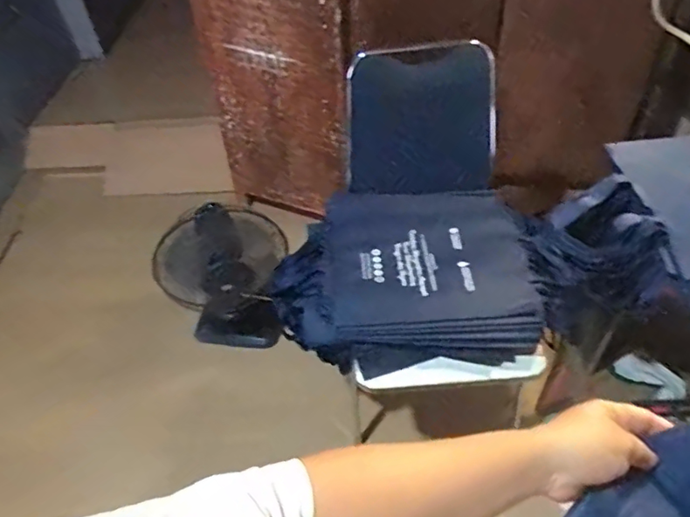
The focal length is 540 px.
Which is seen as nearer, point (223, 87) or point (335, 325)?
point (335, 325)

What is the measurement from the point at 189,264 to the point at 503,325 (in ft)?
2.849

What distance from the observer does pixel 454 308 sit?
3.594 feet

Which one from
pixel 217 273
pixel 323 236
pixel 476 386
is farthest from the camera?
pixel 217 273

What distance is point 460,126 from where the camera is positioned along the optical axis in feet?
4.301

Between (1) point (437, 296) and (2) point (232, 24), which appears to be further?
(2) point (232, 24)

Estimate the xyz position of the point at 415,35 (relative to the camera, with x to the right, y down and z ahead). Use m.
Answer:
(0.216, -0.685, 1.659)

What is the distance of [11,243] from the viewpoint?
1935 mm

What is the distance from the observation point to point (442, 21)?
164.8cm

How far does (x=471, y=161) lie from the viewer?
4.441ft

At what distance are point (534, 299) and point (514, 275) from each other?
0.063 metres

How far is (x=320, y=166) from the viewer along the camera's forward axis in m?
1.772

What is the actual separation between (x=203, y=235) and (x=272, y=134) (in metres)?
0.573

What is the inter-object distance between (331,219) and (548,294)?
1.680 ft

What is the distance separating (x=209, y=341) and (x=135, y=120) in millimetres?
1169

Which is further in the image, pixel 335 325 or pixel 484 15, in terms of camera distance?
pixel 484 15

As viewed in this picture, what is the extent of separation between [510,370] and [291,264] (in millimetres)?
519

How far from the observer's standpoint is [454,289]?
3.648ft

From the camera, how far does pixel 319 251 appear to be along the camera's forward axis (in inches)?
48.25

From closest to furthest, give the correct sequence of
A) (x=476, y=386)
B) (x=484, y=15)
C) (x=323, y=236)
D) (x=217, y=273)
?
1. (x=476, y=386)
2. (x=323, y=236)
3. (x=217, y=273)
4. (x=484, y=15)

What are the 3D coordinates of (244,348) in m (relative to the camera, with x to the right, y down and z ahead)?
(-0.326, 0.292, 1.744)

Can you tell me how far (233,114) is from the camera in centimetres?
183.7

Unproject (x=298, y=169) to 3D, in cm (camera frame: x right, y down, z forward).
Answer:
(-16.4, -31.1, 189.5)
